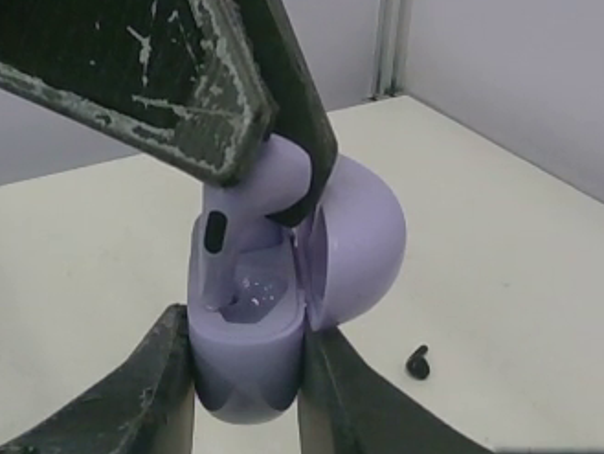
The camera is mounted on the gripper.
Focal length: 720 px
| further back: the spot at (514, 223) or the spot at (112, 21) | the spot at (514, 223) |
| distance from camera to the spot at (397, 22) | 36.3 in |
| camera-to-spot at (41, 388) distance | 18.1 in |
| camera depth of the spot at (270, 364) | 4.7 in |
